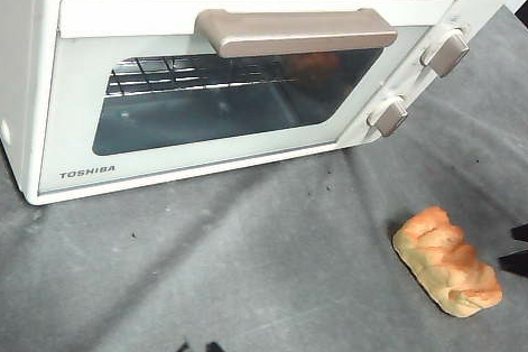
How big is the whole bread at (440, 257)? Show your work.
Real span ≈ 10.4 cm
Edges: (408, 219), (484, 309)
Span in the image = √((484 − 408)² + (309 − 219)²) = 118 px
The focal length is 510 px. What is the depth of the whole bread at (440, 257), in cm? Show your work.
Depth = focal length × real span / span in the image = 510 × 10.4 / 118 = 44.9 cm
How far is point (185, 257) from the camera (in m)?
0.418
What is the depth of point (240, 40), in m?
0.265
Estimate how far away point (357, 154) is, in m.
0.564
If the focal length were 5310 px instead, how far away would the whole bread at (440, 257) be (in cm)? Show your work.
Depth = focal length × real span / span in the image = 5310 × 10.4 / 118 = 468.0 cm
